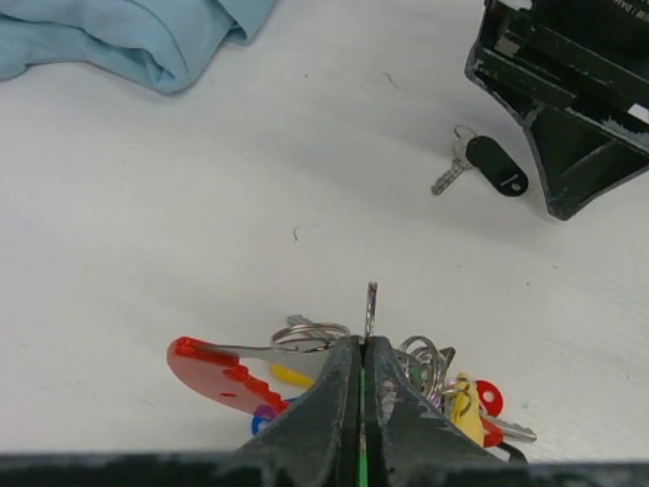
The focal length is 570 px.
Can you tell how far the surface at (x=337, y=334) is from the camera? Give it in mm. 305 millimetres
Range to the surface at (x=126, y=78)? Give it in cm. 40.0 centimetres
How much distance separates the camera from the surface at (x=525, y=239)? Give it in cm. 32.6 centimetres
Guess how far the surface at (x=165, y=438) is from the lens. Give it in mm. 281 millimetres
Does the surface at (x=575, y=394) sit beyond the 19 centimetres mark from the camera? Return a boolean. True
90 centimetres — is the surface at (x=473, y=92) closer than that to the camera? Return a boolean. True
